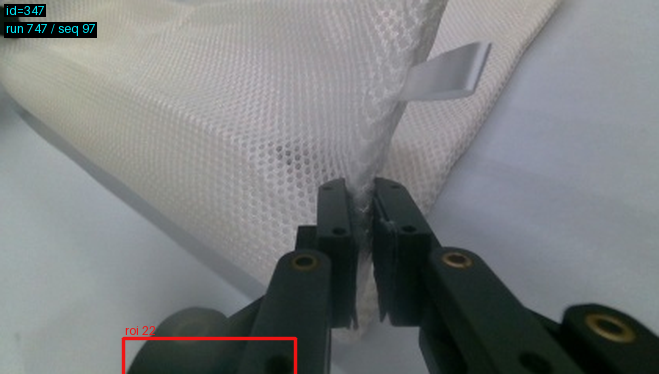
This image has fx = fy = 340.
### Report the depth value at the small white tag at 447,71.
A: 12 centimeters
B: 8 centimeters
B: 8 centimeters

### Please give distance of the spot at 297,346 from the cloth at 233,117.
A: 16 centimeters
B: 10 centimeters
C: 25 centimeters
A: 16 centimeters

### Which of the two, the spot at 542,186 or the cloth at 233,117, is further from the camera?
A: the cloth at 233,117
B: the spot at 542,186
A: the cloth at 233,117

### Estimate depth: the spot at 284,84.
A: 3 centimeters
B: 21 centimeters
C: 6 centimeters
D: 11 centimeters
B: 21 centimeters

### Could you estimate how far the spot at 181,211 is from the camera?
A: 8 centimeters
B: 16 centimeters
B: 16 centimeters

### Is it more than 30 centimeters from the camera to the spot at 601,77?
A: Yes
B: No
B: No

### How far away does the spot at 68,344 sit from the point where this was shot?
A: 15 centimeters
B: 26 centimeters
A: 15 centimeters

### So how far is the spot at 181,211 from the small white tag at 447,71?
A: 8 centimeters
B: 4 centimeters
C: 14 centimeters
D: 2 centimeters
C: 14 centimeters

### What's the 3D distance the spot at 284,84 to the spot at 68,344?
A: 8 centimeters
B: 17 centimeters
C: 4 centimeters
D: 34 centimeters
B: 17 centimeters

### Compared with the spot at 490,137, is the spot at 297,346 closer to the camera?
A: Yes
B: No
A: Yes

